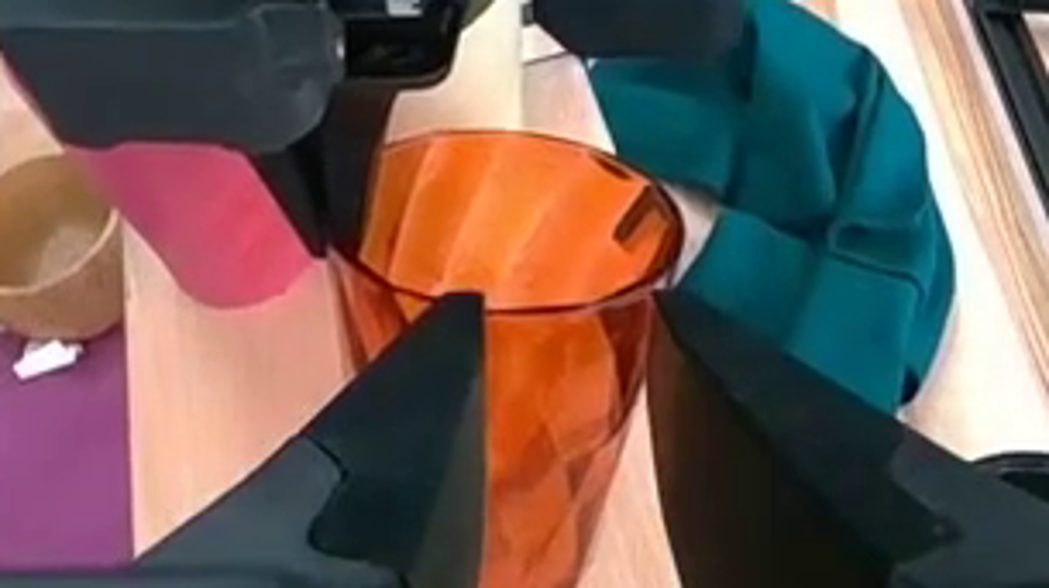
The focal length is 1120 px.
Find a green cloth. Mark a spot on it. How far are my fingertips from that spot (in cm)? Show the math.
Where the fingertips would meet: pixel (581, 335), depth ≈ 10.9 cm
Green cloth: pixel (775, 128), depth ≈ 56.8 cm
Forward = object depth − fingertip depth = 56.8 − 10.9 = 45.9 cm
Right of the fingertips ≈ 14.3 cm
Down from the fingertips ≈ -2.7 cm
Straight-line distance = √(forward² + right² + down²) = √(45.9² + 14.3² + (-2.7)²) = 48.2 cm
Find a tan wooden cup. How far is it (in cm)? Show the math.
Pixel: (42, 228)
Edge pixels: (39, 159), (39, 335)
Apparent size = 335 − 159 = 176 px
Actual size ≈ 9.3 cm
Distance = focal length × actual size / apparent size = 1120 × 9.3 / 176 = 59.2 cm
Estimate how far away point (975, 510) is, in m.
0.064
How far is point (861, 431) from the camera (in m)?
0.075
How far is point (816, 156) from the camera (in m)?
0.556
